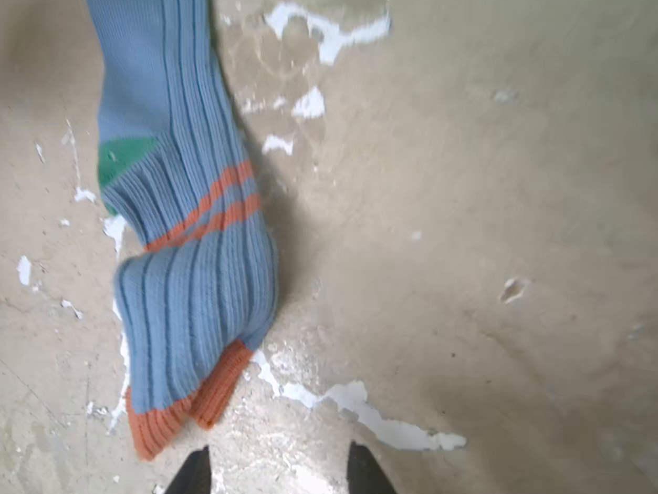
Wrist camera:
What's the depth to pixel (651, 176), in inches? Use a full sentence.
The camera is separated from pixel (651, 176) by 5.4 inches.
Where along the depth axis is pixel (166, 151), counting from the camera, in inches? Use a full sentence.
In this image, the depth of pixel (166, 151) is roughly 6.6 inches.
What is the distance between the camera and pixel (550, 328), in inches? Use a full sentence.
Pixel (550, 328) has a depth from the camera of 5.3 inches.
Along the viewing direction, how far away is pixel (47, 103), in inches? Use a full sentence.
In this image, the depth of pixel (47, 103) is roughly 8.1 inches.
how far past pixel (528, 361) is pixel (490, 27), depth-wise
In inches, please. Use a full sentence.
The distance from the camera to pixel (490, 27) minus the distance to pixel (528, 361) comes out to 1.0 inches.
